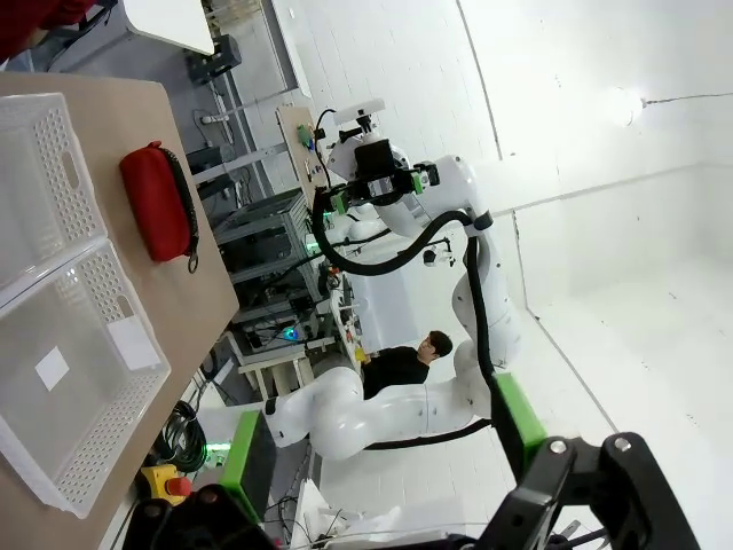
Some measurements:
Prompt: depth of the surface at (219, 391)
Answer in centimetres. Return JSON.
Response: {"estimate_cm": 105.0}

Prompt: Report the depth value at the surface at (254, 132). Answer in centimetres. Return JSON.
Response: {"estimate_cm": 360.5}

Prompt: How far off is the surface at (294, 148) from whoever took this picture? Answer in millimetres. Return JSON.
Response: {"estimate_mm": 2171}

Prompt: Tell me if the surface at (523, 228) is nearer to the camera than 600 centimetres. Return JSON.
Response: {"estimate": true}

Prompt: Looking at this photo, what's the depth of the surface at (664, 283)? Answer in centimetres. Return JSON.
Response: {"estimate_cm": 383.2}

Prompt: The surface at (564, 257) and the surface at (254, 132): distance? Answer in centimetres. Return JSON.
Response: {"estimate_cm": 338.1}

